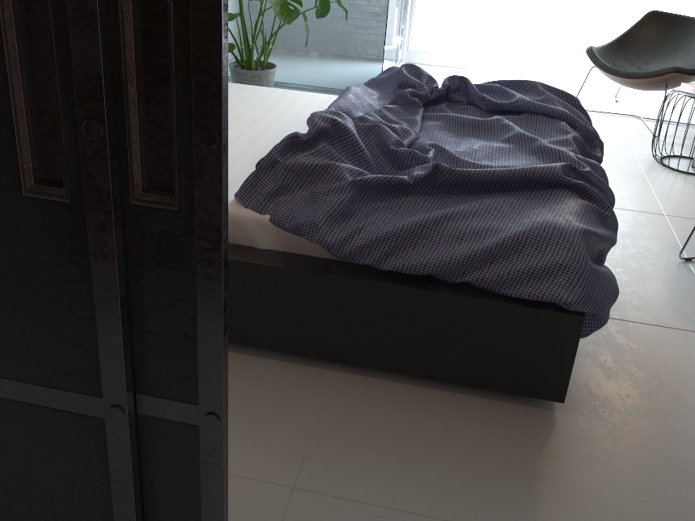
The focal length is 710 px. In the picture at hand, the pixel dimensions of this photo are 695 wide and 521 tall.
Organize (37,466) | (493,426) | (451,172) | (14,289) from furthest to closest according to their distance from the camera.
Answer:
(451,172) → (493,426) → (37,466) → (14,289)

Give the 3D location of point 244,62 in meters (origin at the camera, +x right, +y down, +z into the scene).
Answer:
(-0.66, -1.28, 4.54)

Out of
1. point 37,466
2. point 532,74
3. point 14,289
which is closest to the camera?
point 14,289

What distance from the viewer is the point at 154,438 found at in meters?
1.02

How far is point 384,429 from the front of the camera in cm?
202

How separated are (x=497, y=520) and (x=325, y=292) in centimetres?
76

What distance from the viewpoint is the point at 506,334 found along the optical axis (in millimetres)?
2054

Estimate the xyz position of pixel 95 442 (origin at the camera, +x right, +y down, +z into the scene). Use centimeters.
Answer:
(-35, 25, 102)

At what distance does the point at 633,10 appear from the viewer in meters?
5.47

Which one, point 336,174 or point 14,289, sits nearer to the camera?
point 14,289

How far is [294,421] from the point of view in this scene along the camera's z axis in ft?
6.63

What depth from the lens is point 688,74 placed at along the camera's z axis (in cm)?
448

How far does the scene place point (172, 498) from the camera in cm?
107

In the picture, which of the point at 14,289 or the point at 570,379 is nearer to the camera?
the point at 14,289

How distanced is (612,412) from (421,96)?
57.3 inches

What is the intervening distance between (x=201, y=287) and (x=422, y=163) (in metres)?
1.59

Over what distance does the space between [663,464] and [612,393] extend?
0.29 meters

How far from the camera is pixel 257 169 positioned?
221 cm

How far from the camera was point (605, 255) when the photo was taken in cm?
226

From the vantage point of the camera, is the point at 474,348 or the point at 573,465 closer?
the point at 573,465

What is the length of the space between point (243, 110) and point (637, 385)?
190 centimetres

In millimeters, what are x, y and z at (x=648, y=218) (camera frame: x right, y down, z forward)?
(1452, -206, 3458)

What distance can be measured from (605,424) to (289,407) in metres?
0.91
